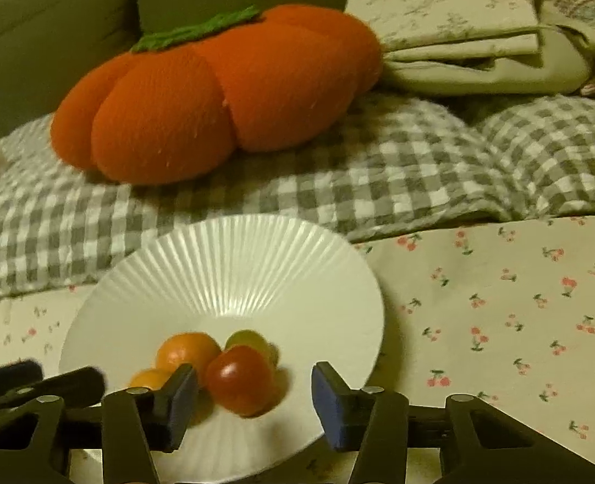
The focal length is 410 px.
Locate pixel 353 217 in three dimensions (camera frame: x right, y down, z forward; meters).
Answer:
(0.044, -0.019, 0.320)

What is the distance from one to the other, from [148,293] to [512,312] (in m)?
0.263

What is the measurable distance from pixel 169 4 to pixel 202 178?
578 mm

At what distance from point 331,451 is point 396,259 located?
0.147 metres

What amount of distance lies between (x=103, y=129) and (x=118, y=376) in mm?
202

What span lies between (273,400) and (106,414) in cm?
15.4

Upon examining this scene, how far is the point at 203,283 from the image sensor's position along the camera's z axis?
0.996 ft

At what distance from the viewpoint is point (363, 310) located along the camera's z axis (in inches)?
9.25

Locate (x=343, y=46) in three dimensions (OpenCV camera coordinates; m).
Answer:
(0.043, -0.172, 0.333)

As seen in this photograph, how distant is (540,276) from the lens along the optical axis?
0.868ft

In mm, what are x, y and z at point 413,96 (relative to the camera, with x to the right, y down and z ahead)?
(142, -176, 463)

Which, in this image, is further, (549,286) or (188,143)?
(188,143)

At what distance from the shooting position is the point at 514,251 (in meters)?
0.279

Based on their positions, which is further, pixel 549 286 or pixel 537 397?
pixel 549 286

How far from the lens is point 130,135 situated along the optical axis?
30.3cm

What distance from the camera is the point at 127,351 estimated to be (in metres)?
0.259

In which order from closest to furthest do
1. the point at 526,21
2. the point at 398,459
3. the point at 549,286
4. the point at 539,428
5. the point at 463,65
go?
the point at 398,459
the point at 539,428
the point at 549,286
the point at 526,21
the point at 463,65

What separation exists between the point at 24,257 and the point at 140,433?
0.373 m

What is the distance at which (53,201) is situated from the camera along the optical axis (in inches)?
14.73

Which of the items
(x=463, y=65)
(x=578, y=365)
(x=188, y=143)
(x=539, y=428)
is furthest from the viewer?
(x=463, y=65)

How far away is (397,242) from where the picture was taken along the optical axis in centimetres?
30.2

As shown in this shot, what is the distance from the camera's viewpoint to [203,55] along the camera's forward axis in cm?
32.2

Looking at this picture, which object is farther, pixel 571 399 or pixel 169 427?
pixel 571 399
